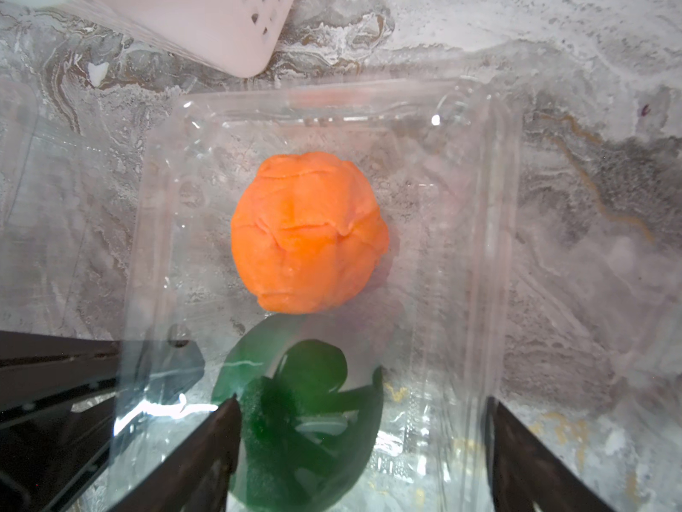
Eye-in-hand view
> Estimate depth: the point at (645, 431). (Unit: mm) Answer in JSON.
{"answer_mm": 116}
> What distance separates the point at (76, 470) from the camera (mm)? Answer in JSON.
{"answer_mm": 113}
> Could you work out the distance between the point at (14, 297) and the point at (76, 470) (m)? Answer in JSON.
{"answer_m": 0.206}
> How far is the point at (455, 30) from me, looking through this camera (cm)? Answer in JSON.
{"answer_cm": 14.8}
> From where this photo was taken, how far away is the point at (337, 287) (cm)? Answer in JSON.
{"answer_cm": 12.2}
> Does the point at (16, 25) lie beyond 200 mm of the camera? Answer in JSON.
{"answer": true}
